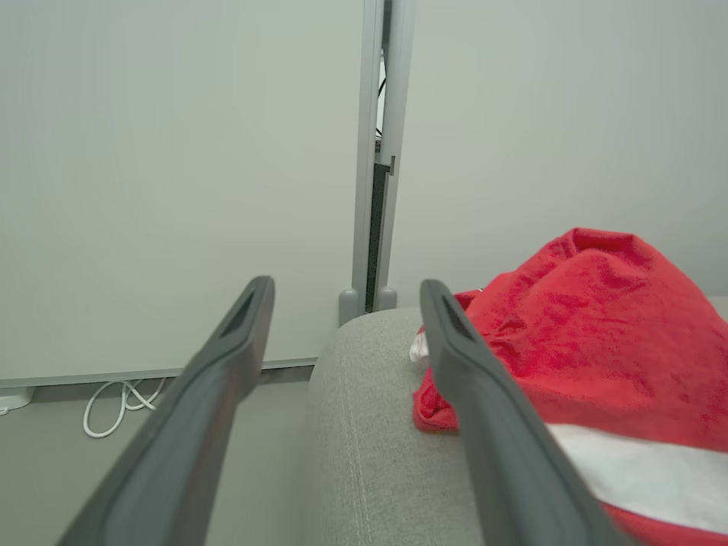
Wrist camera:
So which is further, the surface at <672, 60> or the surface at <19, 25>?
Answer: the surface at <672, 60>
Work out how far the surface at <149, 39> is from the camera's viewpoint.
Answer: 0.505 m
Is the surface at <163, 252> less than 1 m away from where the picture was taken?
Answer: yes
